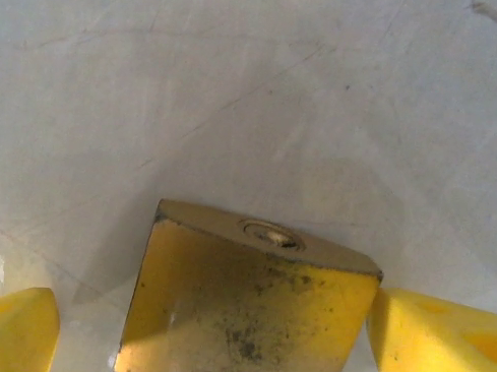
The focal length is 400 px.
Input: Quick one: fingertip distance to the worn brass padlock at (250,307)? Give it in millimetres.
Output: 16 mm
